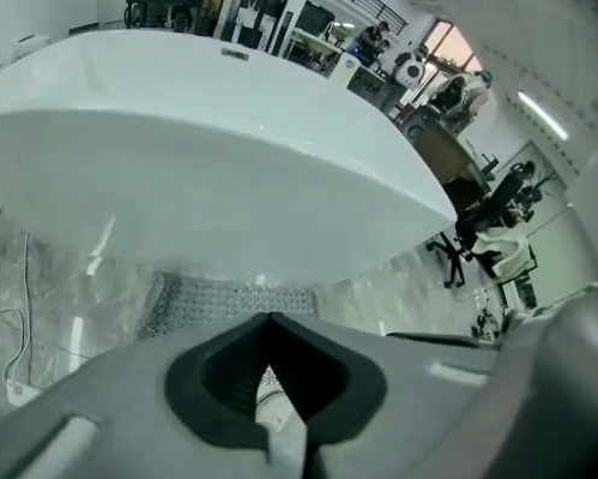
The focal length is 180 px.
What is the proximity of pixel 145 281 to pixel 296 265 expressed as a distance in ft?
1.73

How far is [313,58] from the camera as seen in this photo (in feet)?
6.74

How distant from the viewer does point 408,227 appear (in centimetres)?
45.4

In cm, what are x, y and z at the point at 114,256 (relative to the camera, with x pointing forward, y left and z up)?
(42.5, 61.7, -7.2)

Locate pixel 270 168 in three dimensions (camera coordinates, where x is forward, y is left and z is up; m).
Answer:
(0.242, 0.039, 0.100)

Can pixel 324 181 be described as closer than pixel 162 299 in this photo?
Yes

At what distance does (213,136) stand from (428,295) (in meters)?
1.52

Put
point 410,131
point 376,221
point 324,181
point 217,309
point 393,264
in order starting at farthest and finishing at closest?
point 410,131 → point 393,264 → point 217,309 → point 376,221 → point 324,181

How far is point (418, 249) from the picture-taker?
1.37 meters

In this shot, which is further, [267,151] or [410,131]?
[410,131]

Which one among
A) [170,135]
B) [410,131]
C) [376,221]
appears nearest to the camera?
[170,135]

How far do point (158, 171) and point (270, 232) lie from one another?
0.810 ft

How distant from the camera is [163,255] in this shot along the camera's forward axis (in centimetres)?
43.9

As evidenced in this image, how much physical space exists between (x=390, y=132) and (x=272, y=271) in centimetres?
70.3

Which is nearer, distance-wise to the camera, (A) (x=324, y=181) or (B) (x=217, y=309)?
(A) (x=324, y=181)

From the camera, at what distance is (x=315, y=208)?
13.26 inches

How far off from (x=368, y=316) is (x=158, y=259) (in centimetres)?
91.2

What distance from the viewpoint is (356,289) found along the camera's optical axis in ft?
2.88

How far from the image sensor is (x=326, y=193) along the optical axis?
30.5cm

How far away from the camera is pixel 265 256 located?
19.68 inches

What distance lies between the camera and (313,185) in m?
0.28

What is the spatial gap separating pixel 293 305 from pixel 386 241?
41.4 centimetres

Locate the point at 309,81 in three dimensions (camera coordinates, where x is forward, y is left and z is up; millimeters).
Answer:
(580, -68, 628)
